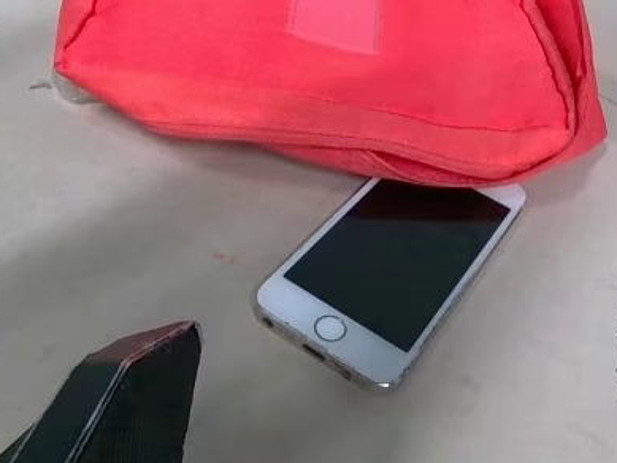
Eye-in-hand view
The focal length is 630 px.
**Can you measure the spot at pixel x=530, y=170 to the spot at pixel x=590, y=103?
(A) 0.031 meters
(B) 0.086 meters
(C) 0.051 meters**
C

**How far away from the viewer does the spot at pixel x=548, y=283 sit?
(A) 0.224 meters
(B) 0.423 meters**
A

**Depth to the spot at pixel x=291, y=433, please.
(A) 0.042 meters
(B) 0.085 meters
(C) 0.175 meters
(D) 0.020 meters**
C

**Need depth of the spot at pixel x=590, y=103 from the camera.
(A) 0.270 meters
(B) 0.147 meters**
A

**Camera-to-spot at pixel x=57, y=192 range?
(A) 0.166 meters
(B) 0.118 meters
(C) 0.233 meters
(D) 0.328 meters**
C

